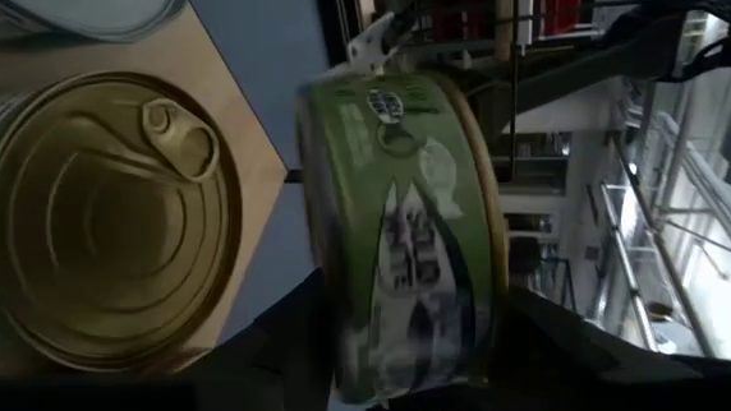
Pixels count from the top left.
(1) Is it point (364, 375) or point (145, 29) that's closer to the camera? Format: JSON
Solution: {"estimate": "point (364, 375)"}
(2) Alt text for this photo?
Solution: Gripper holding a tin in a workshop
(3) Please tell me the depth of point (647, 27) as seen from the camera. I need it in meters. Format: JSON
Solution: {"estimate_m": 0.449}
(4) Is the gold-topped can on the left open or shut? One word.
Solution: Shut
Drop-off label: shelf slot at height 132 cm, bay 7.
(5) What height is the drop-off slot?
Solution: The drop-off slot is at a height of 132 cm.
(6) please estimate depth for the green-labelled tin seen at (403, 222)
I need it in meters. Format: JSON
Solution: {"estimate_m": 0.079}
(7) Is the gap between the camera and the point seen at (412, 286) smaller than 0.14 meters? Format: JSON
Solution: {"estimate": true}
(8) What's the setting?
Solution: It looks like an indoor workshop or lab with metal framing and equipment in the background.
